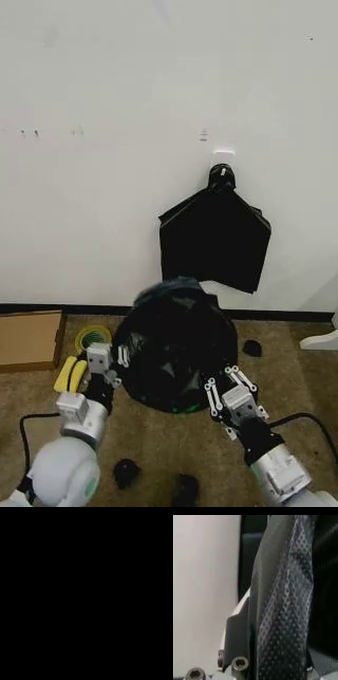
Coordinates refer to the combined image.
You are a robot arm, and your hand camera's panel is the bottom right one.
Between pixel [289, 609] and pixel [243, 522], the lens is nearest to pixel [289, 609].
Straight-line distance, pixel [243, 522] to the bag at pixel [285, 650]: 30.9 cm.
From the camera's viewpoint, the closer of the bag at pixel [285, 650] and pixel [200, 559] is the bag at pixel [285, 650].
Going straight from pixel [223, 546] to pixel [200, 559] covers 4.6 cm.
